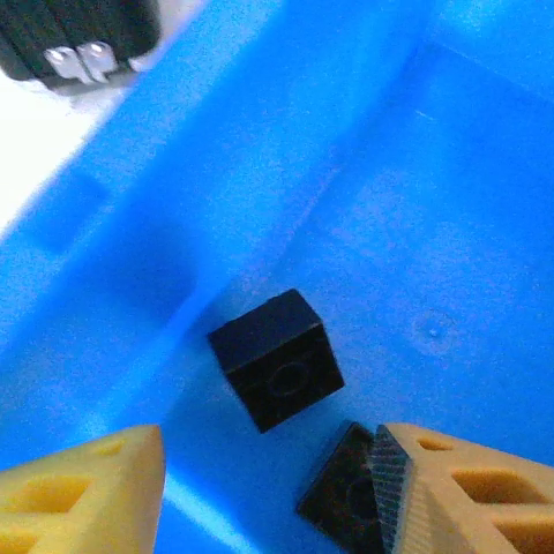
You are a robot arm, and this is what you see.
How far away along the pointing direction is the blue tray @ (420,164) from the gripper fingertips (cm)? Reply in plain English.
=> 11.4 cm ahead.
How far away along the pointing direction is the black studded brick @ (274,352) from the gripper fingertips (cm)? Reply in plain English.
=> 4.0 cm ahead.
alignment move for the blue tray @ (420,164) (cm)? Reply in plain English.
=> 6.1 cm to the right and 3.4 cm up.
